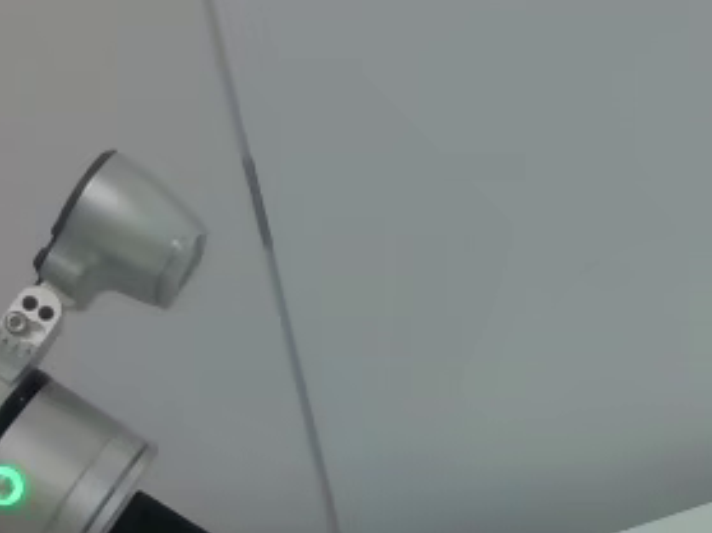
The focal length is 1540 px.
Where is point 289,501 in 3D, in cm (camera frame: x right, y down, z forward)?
(-3.4, 11.9, 78.4)

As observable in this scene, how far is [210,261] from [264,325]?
0.134 ft

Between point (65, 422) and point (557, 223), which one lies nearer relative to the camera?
point (65, 422)

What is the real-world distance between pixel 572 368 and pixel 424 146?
0.469 feet

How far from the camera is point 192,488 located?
0.773 m

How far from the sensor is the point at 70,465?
471 millimetres

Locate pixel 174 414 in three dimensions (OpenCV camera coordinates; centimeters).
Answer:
(-8.7, 7.2, 76.5)

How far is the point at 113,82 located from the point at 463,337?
0.689 ft

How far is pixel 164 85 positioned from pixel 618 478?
31.3 centimetres

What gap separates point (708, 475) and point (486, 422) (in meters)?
0.135

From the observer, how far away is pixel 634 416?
81.8 centimetres

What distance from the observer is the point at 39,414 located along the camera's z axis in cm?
47.5

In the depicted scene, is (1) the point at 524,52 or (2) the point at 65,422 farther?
(1) the point at 524,52

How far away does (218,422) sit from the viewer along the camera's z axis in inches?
30.31

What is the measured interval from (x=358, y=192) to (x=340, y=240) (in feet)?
0.083

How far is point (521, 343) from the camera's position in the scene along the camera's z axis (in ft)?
2.614

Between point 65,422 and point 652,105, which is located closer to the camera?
point 65,422

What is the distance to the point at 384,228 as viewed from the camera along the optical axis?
771 millimetres

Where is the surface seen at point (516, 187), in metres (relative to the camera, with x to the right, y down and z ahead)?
(0.081, -0.040, 0.782)

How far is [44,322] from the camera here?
496mm

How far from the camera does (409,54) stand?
2.488ft
